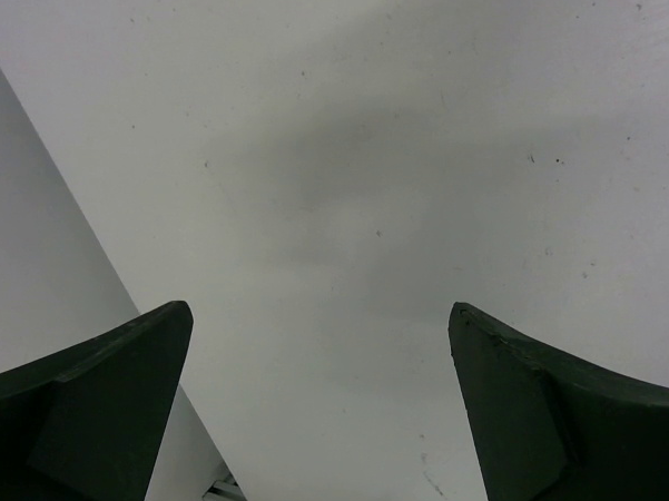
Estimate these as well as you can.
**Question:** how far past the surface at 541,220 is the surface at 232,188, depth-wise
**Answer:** Estimated 8.7 cm.

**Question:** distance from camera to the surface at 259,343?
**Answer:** I'd estimate 33.9 cm.

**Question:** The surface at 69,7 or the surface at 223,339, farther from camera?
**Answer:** The surface at 223,339 is deeper.

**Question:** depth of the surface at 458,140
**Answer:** It's about 19.6 cm away.

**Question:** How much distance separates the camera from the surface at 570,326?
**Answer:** Somewhere near 20.7 cm.

